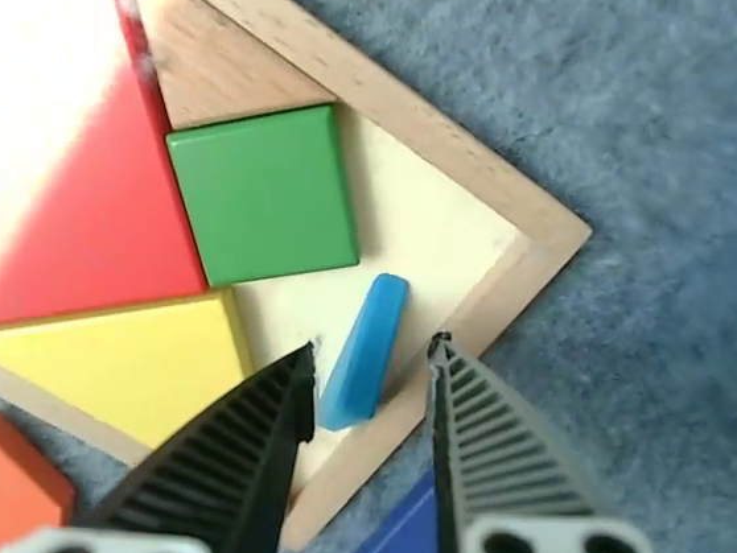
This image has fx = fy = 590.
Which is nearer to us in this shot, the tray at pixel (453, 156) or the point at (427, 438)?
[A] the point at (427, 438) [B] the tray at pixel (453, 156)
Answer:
[B]
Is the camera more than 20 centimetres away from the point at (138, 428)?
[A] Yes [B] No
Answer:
[B]
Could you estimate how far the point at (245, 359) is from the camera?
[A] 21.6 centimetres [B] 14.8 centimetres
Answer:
[B]
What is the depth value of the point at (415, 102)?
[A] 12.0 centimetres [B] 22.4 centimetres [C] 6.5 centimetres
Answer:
[A]
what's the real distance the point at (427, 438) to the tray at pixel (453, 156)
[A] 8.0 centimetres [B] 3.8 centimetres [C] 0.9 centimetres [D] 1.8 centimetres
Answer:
[A]
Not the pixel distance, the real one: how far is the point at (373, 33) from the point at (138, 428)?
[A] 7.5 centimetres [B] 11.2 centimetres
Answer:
[B]
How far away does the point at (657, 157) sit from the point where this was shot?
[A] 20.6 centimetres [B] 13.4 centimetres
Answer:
[B]
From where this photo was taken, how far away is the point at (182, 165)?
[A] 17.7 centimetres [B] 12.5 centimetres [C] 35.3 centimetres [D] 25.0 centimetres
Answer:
[B]
